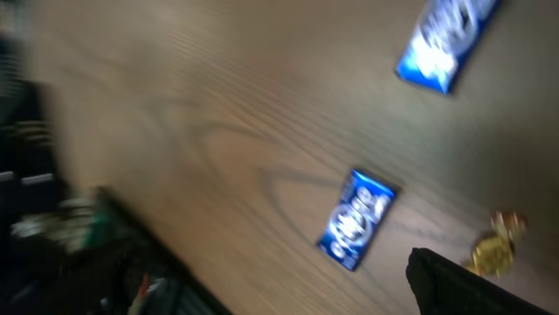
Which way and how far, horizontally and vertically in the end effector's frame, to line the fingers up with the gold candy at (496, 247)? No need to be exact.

Right by 14 cm, then down by 6 cm

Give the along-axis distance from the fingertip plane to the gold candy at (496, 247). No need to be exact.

About 7 cm

